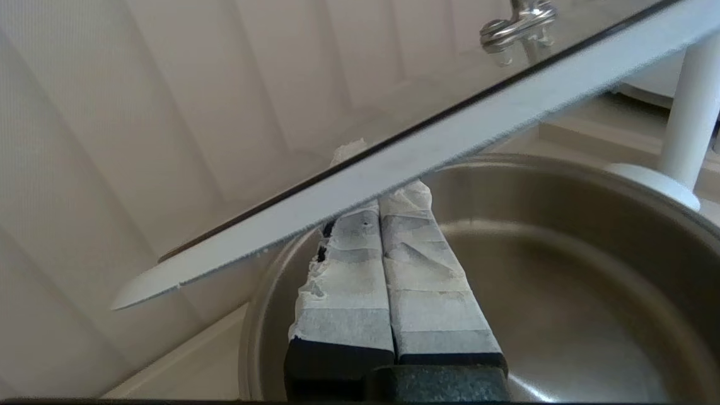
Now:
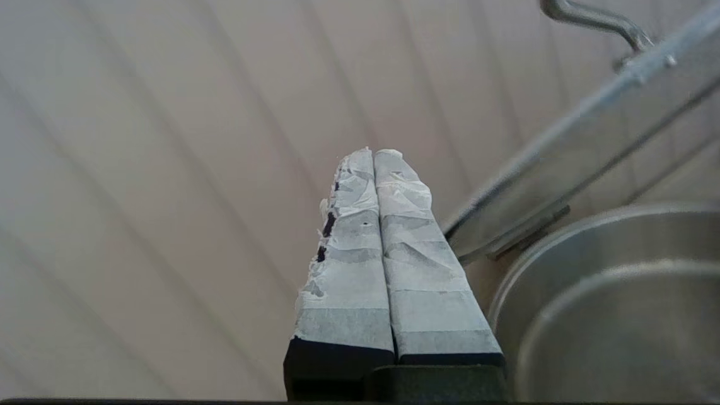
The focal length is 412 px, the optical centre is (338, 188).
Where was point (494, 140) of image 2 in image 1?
[314, 75]
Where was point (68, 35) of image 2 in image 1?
out of view
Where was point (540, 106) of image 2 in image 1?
[371, 46]
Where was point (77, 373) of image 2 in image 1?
out of view
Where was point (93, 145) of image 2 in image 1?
out of view
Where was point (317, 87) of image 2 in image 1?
out of view
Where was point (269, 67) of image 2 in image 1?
out of view
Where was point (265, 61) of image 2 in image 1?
out of view
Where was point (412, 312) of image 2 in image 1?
on the gripper
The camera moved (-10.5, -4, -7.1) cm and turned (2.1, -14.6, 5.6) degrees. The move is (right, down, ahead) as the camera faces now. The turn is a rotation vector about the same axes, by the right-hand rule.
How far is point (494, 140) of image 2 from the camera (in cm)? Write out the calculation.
Same point in image 1: (314, 75)
Lens distortion: small
With the camera's turn undone = (314, 75) rotated by (-2.1, 14.6, -5.6) degrees = (409, 87)
Disparity in x = 409 - 494 = -85 px
Pixels from centre = 409 - 338 = 71 px
Depth = (focal length · move right - pixels from centre · move ahead) / disparity = (412 · (-10.5) - 71 · (-7.1)) / (-85) = (-4326 - (-504.1)) / (-85) = -3821.9 / (-85) = 45.0 cm
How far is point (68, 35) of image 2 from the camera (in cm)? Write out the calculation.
Same point in image 1: out of view, so can't triangulate
Estimated depth ≈ 28.8 cm
